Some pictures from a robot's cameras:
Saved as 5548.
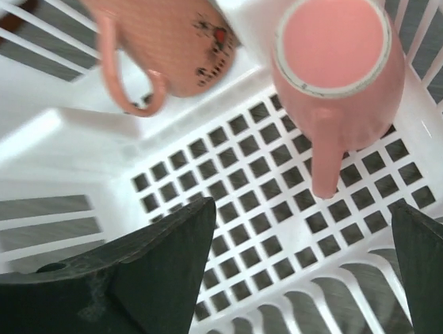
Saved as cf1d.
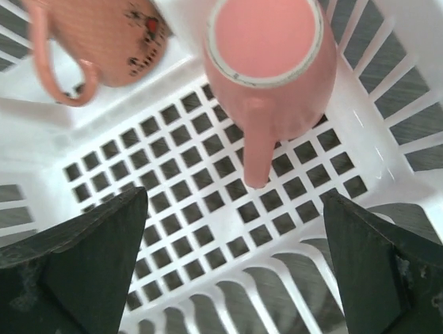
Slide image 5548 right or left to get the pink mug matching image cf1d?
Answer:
left
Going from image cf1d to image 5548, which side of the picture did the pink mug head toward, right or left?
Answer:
right
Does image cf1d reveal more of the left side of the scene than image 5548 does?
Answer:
no
